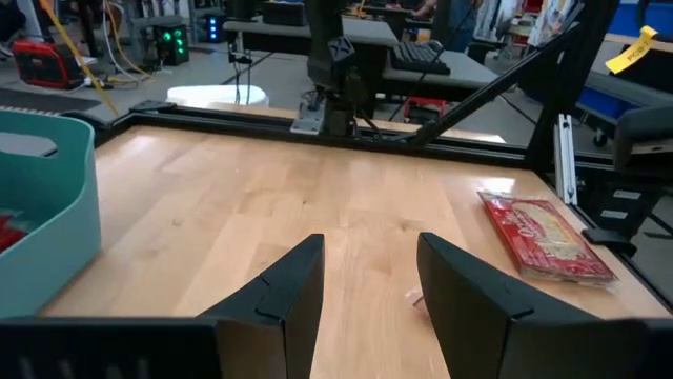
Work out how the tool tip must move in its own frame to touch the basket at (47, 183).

29.1cm to the left; 4.7cm down; 21.0cm forward

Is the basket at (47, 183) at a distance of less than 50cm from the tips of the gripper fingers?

yes

